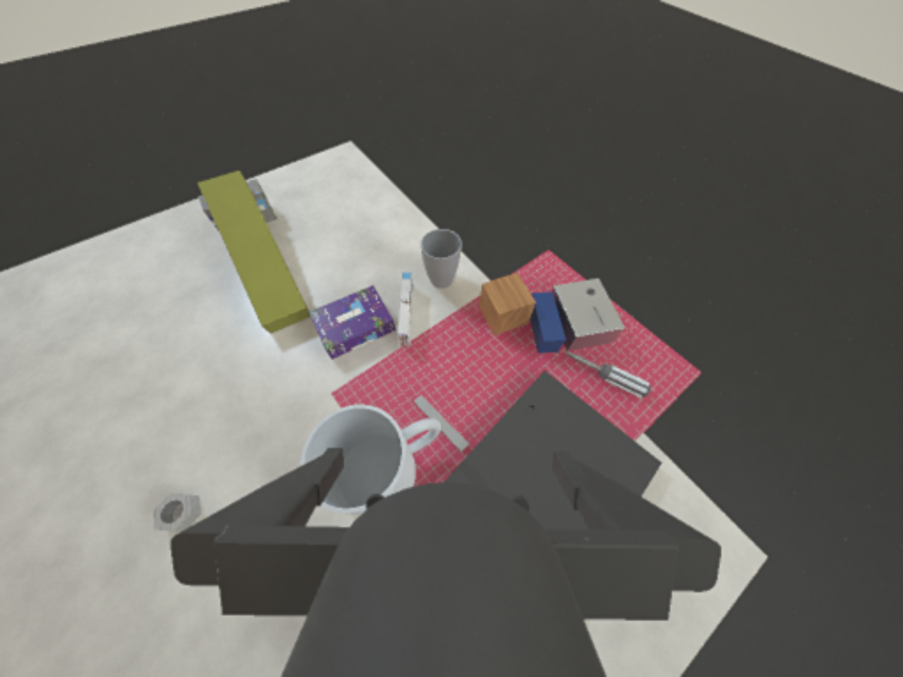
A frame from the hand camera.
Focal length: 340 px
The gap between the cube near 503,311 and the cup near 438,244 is 1.8in.
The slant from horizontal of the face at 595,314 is 1 deg.
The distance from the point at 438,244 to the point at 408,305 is 4.0in.
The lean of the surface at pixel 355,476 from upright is 90 deg.
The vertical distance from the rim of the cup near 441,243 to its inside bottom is 2.7in.
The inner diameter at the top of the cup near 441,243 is 1.9in.
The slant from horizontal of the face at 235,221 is 14 deg.
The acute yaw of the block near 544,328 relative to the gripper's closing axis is 85 deg.
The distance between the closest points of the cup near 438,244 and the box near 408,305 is 0.8in.
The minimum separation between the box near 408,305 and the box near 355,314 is 0.3in.
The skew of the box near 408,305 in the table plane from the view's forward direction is 2 deg.
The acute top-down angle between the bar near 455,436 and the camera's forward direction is 46 deg.
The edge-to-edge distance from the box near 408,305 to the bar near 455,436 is 2.7in.
